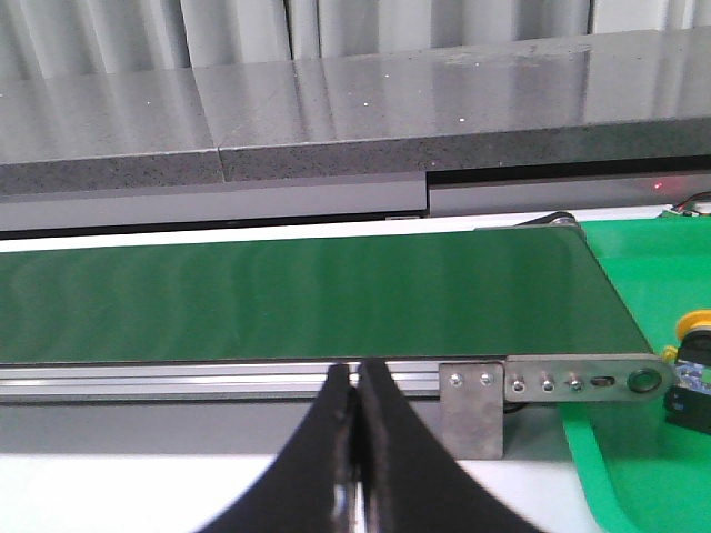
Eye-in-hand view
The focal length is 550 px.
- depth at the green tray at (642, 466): 0.301 m
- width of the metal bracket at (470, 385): 0.032 m
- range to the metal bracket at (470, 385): 0.294 m
